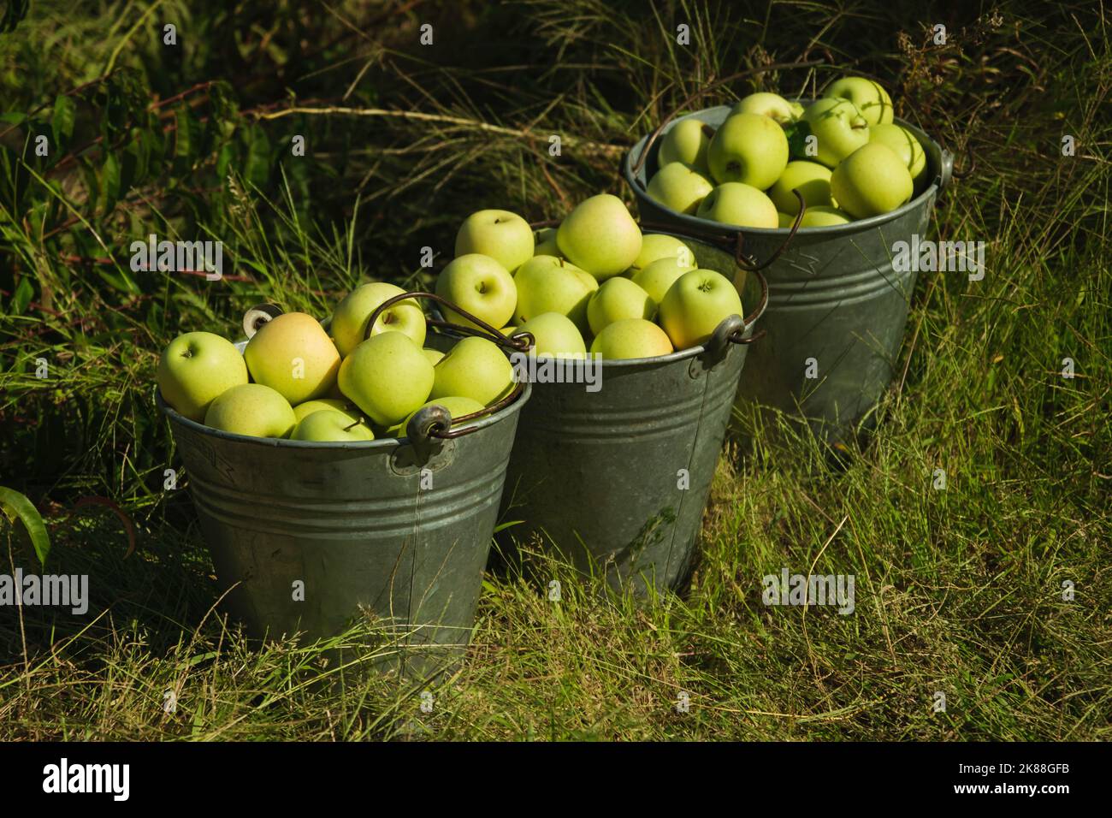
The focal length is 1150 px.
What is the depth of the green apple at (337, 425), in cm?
200.0
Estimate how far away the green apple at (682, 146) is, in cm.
315.2
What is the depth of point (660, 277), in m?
2.596
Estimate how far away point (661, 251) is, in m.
2.736
